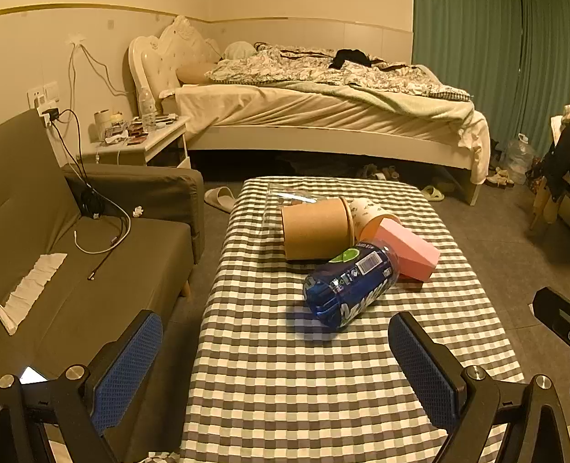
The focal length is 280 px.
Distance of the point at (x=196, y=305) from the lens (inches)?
36.8
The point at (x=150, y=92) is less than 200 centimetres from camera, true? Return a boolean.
true
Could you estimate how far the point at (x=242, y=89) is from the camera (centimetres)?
136.0
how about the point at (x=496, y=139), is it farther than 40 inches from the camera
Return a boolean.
true
